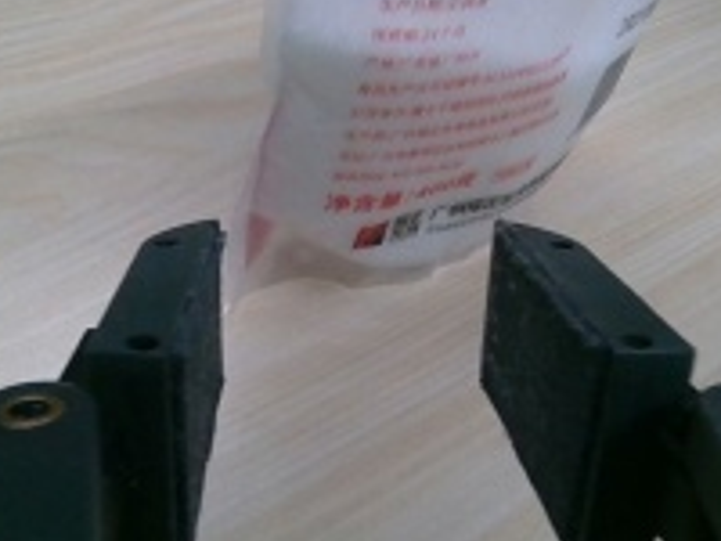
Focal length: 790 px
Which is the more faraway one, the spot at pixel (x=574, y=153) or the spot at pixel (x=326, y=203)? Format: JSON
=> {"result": "spot at pixel (x=574, y=153)"}
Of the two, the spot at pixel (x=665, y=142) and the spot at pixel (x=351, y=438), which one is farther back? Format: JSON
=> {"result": "spot at pixel (x=665, y=142)"}
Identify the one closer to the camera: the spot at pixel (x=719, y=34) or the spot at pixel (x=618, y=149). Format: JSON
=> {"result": "spot at pixel (x=618, y=149)"}
